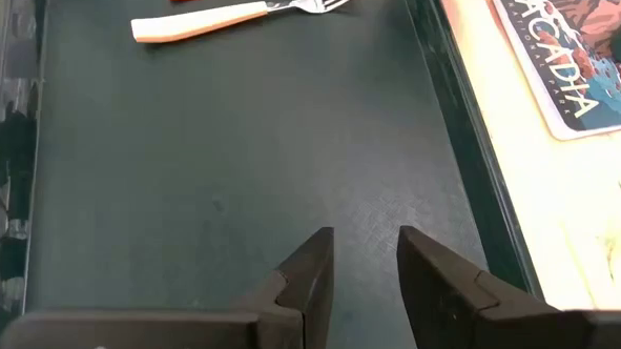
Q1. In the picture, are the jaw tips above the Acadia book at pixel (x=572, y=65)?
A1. no

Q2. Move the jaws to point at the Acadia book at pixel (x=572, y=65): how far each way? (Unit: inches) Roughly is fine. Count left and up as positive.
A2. -8, 2

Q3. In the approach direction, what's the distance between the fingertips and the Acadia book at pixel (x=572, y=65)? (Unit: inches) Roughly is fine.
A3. 9

